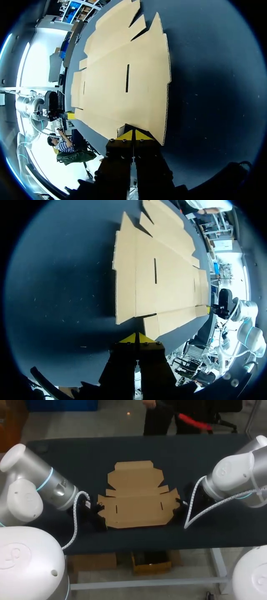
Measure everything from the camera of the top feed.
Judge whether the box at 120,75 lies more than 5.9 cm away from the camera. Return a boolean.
True
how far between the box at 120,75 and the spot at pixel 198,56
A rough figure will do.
Roughly 12 cm.
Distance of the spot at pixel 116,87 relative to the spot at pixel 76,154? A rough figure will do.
Roughly 186 cm in a straight line.
